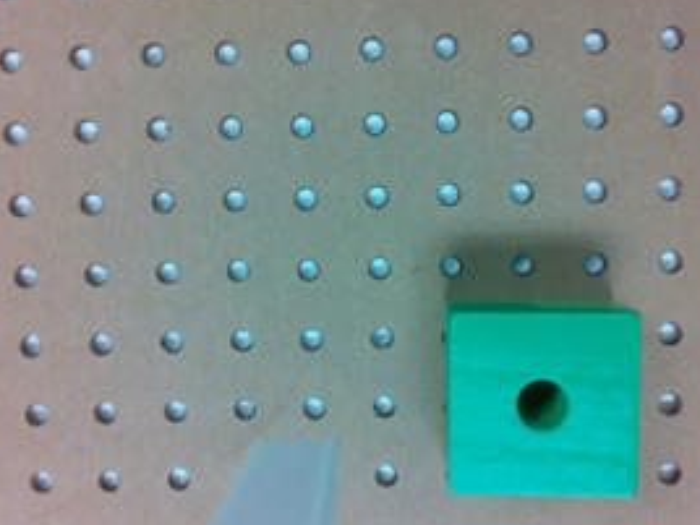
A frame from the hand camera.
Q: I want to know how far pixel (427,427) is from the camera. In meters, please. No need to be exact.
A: Roughly 0.29 m from the viewpoint.
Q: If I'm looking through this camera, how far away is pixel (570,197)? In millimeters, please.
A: Close to 275 mm.
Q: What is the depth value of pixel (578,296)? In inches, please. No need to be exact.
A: I'd say 11 in.
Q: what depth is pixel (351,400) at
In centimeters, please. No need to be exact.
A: Looks like 29 cm.
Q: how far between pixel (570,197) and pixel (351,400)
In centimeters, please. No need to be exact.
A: The distance is about 11 cm.
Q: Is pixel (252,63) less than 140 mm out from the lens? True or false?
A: False.
